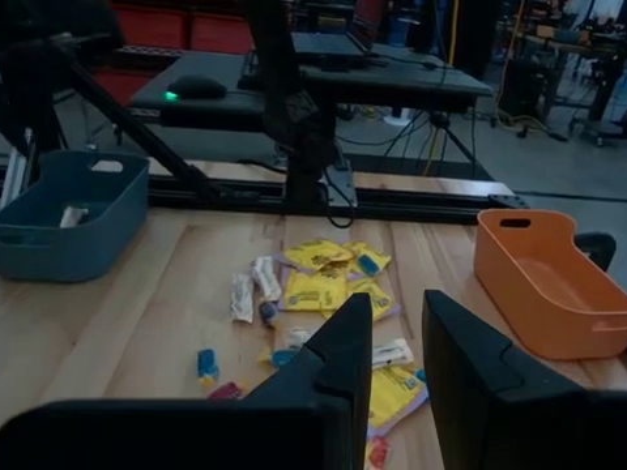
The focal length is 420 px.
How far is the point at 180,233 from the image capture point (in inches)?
23.28

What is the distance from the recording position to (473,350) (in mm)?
70

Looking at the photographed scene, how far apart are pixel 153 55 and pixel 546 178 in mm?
2856

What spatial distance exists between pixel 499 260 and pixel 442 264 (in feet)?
0.35

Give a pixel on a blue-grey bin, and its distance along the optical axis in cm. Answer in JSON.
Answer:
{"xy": [55, 214], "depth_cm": 60.4}

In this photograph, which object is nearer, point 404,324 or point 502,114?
point 404,324

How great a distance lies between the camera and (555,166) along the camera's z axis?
342.1 centimetres

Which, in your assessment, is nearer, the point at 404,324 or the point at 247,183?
the point at 404,324

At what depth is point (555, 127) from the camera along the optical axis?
170.77 inches

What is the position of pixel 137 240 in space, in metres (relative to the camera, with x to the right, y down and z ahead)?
(-0.227, 0.008, 0.568)

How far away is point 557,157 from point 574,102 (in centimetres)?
146.3

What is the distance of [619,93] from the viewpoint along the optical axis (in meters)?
4.33

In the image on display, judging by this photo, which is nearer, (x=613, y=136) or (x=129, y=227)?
(x=129, y=227)

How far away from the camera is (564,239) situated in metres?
0.54

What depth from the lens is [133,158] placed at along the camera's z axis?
0.61 metres

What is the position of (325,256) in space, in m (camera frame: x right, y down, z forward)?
(0.017, 0.027, 0.535)

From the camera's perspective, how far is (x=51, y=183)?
598 millimetres

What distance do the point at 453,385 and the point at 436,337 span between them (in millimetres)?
11
